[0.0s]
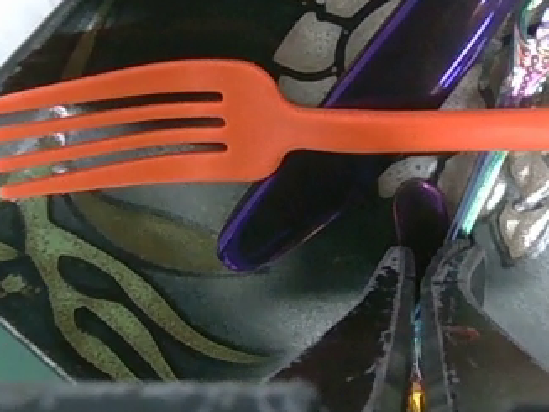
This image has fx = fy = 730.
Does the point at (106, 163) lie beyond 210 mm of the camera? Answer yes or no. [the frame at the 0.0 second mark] No
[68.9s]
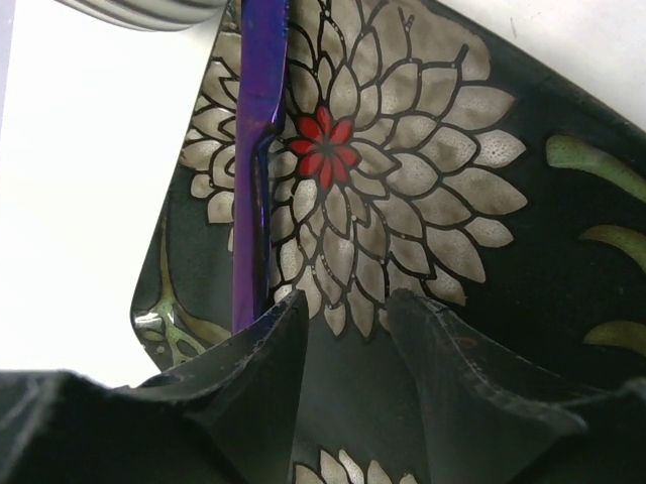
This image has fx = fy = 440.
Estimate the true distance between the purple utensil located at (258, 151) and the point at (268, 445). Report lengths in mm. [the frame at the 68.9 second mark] 105 mm
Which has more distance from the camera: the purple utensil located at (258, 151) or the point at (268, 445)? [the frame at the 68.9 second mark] The purple utensil located at (258, 151)
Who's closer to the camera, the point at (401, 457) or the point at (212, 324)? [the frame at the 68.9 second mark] The point at (401, 457)
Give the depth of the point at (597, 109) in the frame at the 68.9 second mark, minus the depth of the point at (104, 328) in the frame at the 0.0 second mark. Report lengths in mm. -61 mm
